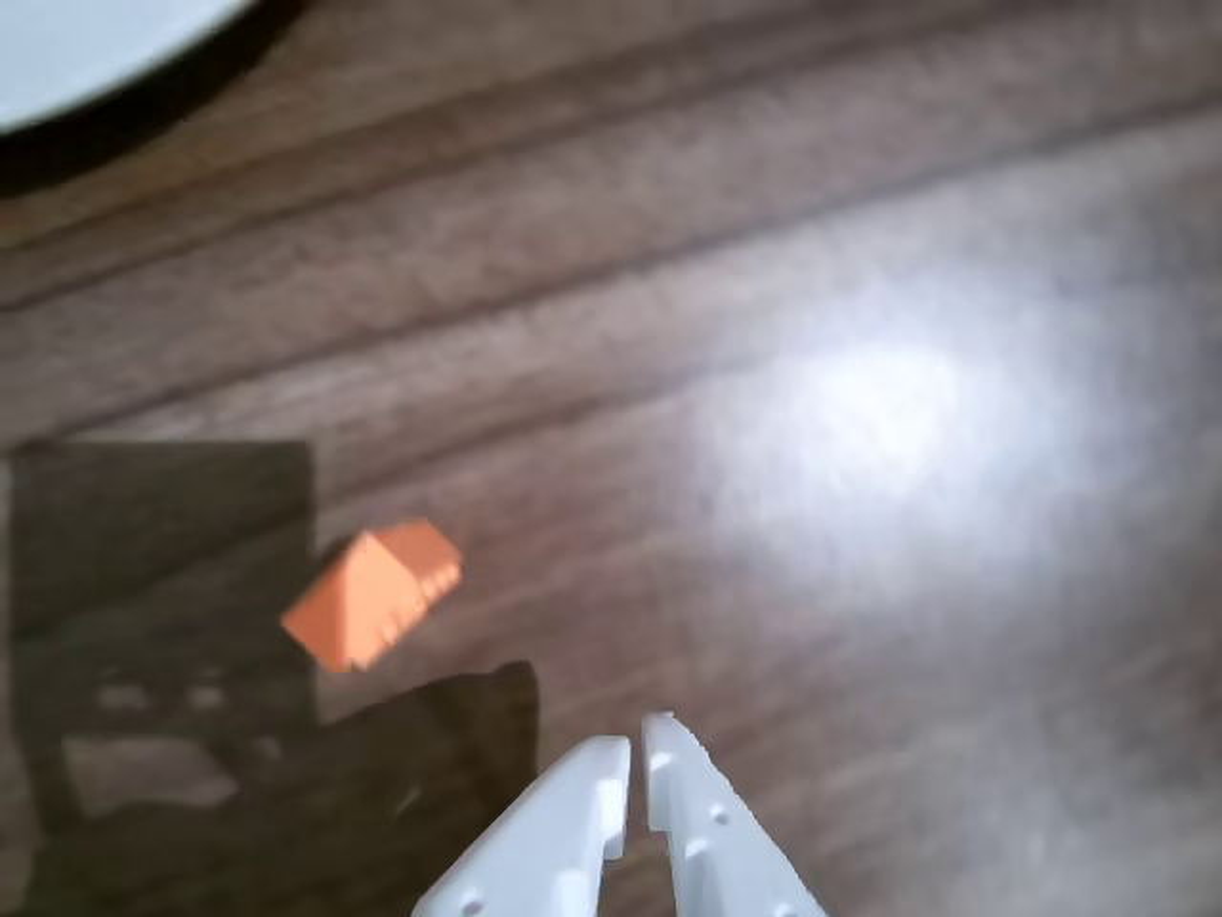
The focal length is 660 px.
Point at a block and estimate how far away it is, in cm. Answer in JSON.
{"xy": [392, 574], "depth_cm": 8.7}
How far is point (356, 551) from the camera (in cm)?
8.7
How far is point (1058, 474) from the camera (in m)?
0.126
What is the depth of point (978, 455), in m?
0.126
